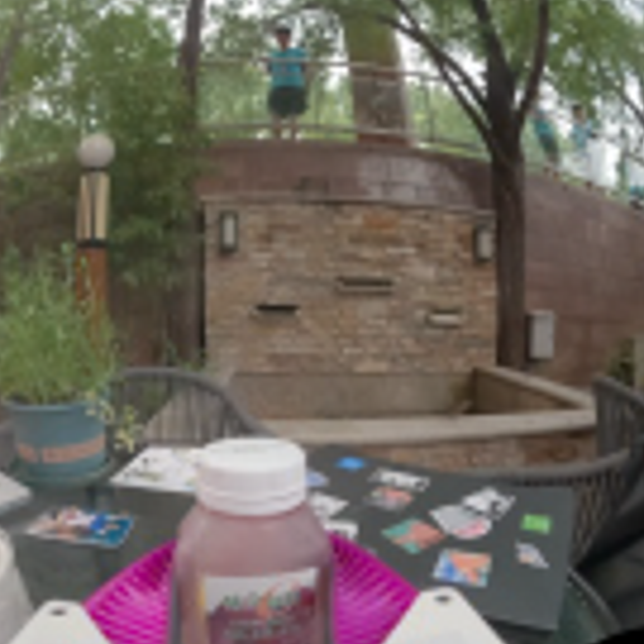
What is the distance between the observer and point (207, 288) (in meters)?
3.033

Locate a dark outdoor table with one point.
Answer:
(584,612)

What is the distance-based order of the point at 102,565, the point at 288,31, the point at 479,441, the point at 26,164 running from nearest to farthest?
the point at 102,565 < the point at 479,441 < the point at 26,164 < the point at 288,31

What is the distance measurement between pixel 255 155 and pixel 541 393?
9.033 ft

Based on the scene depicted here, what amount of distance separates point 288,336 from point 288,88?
2091 millimetres

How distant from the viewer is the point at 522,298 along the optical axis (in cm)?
342.0

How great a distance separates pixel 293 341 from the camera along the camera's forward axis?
317.2cm

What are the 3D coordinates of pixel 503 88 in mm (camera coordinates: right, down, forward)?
(1737, -2153, 3042)

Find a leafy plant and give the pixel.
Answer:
(54,379)

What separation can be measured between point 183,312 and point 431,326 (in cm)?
195.6

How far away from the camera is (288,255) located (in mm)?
3137

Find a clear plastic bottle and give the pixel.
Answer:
(255, 598)

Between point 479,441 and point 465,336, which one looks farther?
point 465,336

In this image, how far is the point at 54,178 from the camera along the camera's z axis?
2203 millimetres

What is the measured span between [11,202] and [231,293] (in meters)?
1.762

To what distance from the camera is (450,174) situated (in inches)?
133.87

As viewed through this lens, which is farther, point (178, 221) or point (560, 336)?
point (560, 336)

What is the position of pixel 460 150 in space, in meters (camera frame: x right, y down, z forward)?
(1.303, -1.574, 3.416)

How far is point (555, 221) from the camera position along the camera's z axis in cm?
360.2

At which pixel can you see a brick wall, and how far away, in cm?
(336, 298), 321.6 cm

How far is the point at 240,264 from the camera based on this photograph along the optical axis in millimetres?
3074
